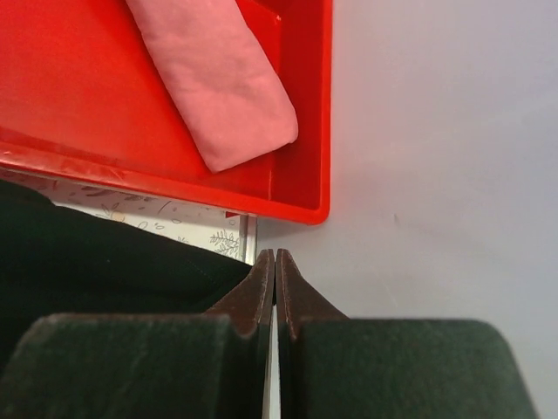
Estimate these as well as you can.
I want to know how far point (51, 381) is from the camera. ~30 millimeters
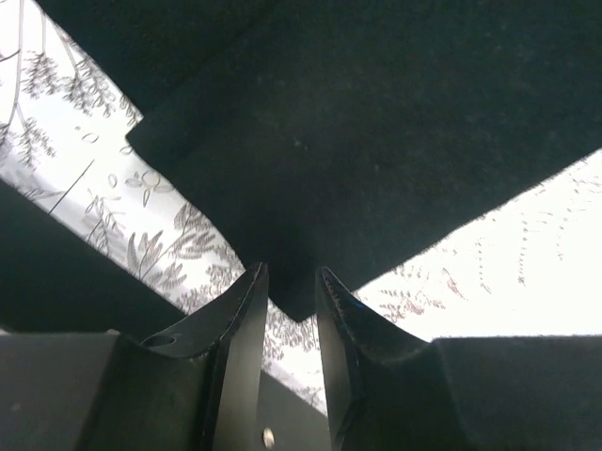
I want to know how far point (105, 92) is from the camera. ~145 millimeters
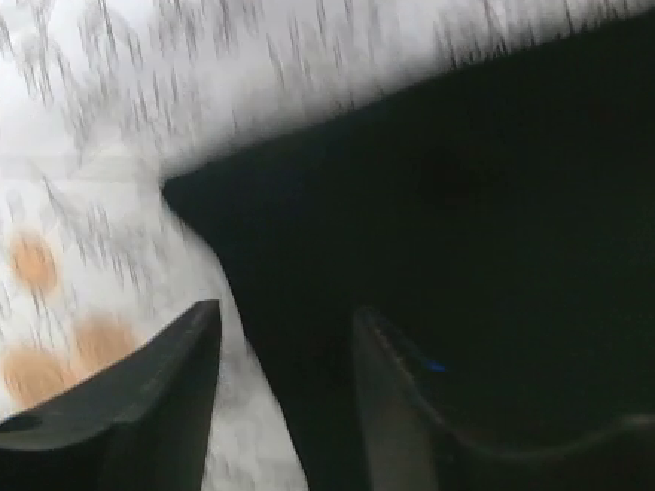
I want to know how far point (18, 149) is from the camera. ~171 millimeters
